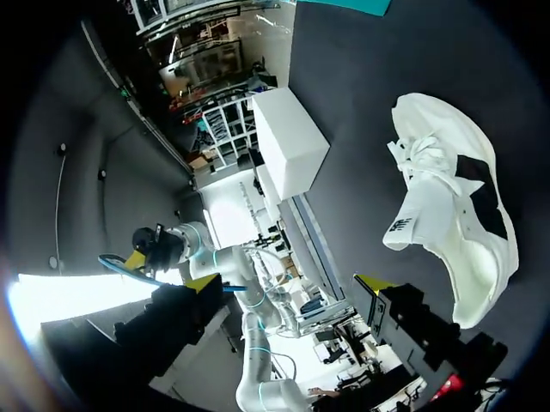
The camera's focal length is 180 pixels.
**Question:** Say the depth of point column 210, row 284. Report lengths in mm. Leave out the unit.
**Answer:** 91

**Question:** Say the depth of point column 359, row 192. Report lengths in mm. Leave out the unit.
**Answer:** 445

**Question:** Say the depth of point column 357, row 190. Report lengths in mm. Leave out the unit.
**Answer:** 455

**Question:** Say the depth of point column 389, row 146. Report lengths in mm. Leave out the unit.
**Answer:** 189

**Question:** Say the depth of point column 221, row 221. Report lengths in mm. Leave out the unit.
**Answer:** 4808

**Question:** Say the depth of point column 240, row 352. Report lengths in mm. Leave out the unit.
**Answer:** 3945

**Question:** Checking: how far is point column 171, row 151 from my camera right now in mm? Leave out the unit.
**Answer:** 3736

